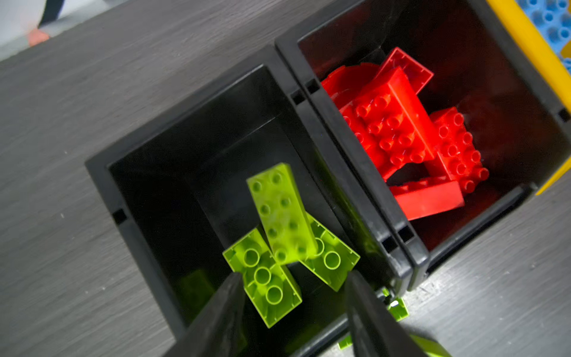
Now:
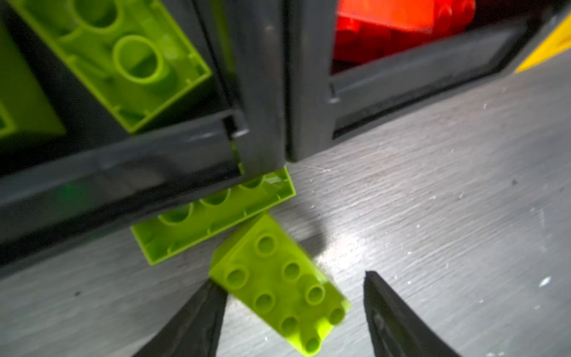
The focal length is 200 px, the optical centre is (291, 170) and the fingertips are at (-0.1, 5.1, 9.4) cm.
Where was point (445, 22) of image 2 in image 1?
[471, 188]
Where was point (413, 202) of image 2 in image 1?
[491, 279]
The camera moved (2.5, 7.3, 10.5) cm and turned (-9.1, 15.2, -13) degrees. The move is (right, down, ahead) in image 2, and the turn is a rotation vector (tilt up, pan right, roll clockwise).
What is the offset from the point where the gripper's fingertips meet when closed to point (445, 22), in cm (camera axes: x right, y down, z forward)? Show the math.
Match in image 1: (471, 188)
Lens distortion: small
With the camera's turn undone = (471, 188) rotated by (9.1, -15.2, 13) degrees = (387, 184)
Parallax in y = 184 − 22 = 162 px
Pixels from centre = 184 − 170 = 14 px
Depth = (focal length × move down − pixels from centre × move ahead) ÷ parallax = (200 × 7.3 − 14 × 10.5) ÷ 162 = (1460 − 147) ÷ 162 = 1313 ÷ 162 = 8.1 cm
Right of the camera ≈ 6.2 cm
Down from the camera ≈ -5.6 cm
Offset = (right, down, depth) − fingertips = (6.2, -5.6, 8.1) − (-0.1, 5.1, 9.4) = (6.3, -10.7, -1.3) cm
Would the fingertips close on that exact spot? no
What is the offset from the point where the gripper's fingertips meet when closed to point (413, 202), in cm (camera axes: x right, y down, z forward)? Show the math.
Match in image 1: (491, 279)
Lens distortion: small, but non-square pixels can throw off triangulation
Depth by eye ≈ 12.9 cm
Right of the camera ≈ 7.8 cm
Down from the camera ≈ 1.9 cm
Offset = (right, down, depth) − fingertips = (7.8, 1.9, 12.9) − (-0.1, 5.1, 9.4) = (7.9, -3.2, 3.5) cm
Would the fingertips close on that exact spot? no
